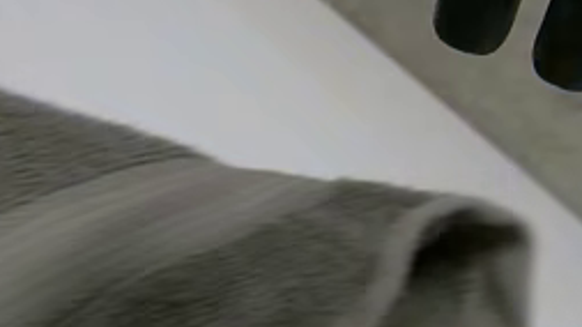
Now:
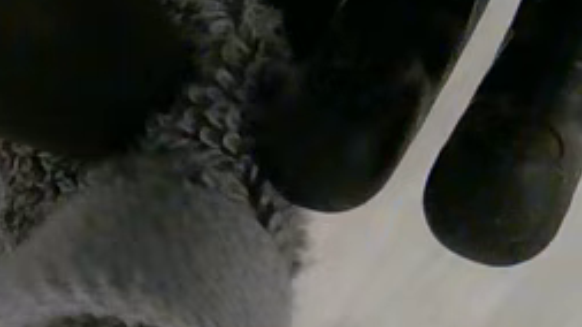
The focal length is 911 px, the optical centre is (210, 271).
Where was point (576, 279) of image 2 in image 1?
out of view
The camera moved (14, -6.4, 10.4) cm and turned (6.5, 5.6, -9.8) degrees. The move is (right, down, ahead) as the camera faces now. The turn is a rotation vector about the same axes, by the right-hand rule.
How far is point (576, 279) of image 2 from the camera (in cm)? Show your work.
In image 1: out of view, so can't triangulate
Depth ≈ 55.3 cm
